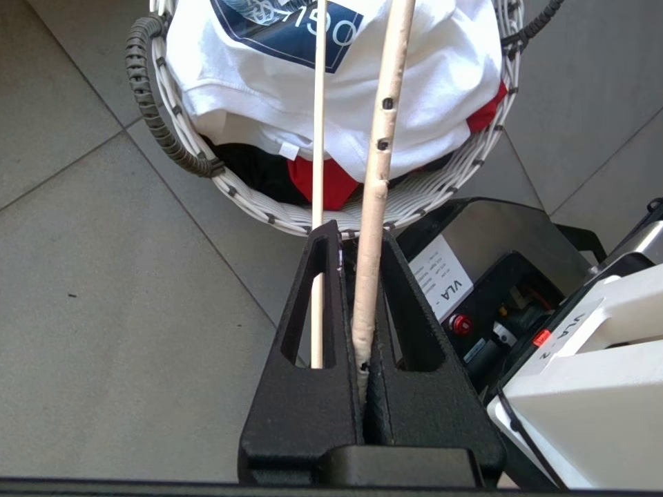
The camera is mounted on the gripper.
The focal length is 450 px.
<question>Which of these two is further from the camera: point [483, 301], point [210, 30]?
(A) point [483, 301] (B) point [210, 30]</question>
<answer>(A)</answer>
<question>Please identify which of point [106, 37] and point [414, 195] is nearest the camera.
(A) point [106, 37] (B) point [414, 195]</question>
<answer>(B)</answer>
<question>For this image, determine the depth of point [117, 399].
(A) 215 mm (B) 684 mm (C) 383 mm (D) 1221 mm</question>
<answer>(B)</answer>
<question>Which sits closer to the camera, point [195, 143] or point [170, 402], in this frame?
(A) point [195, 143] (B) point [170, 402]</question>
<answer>(A)</answer>
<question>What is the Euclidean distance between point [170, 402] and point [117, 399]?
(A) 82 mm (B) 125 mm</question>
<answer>(A)</answer>
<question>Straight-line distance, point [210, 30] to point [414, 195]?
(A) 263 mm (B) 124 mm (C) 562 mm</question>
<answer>(A)</answer>
